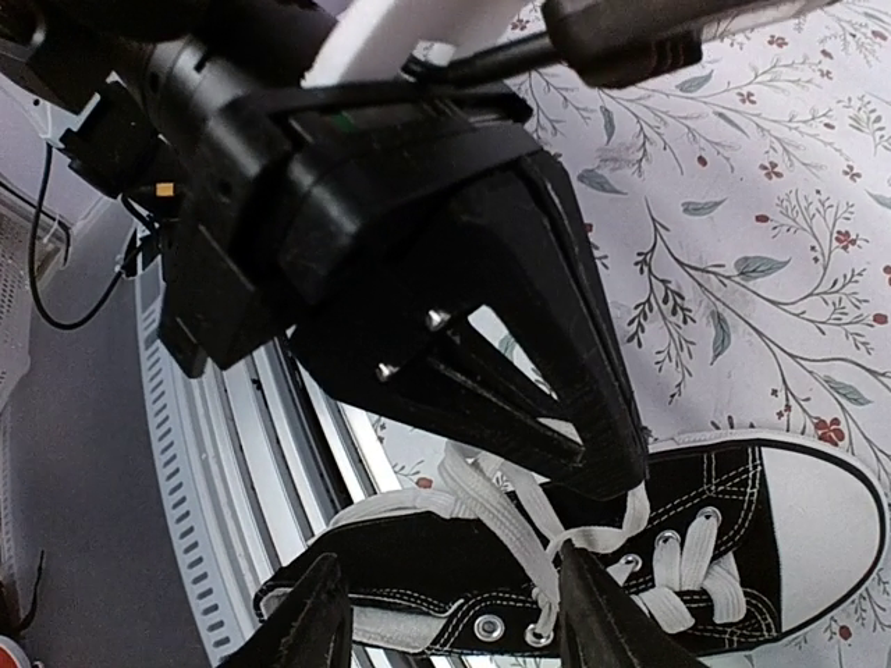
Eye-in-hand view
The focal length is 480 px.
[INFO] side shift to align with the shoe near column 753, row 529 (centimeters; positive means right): 10.6
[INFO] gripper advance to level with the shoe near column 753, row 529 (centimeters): 2.8
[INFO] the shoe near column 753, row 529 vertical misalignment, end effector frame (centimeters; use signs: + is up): -3.2
